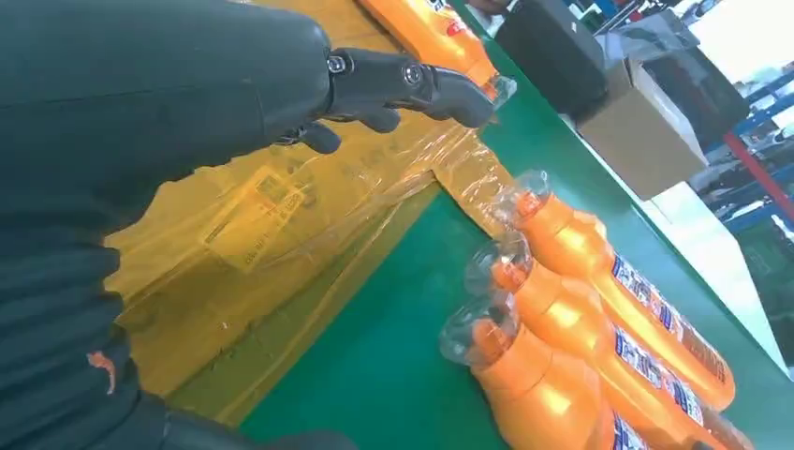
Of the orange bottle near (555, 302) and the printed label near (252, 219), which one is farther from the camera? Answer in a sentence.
From the camera's viewpoint, the farther of the printed label near (252, 219) and the orange bottle near (555, 302) is the orange bottle.

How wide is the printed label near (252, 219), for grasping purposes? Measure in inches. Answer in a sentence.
The span of the printed label near (252, 219) from edge to edge is 1.3 inches.

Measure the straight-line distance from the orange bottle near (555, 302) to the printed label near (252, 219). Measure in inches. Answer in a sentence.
The orange bottle near (555, 302) and the printed label near (252, 219) are 8.7 inches apart.

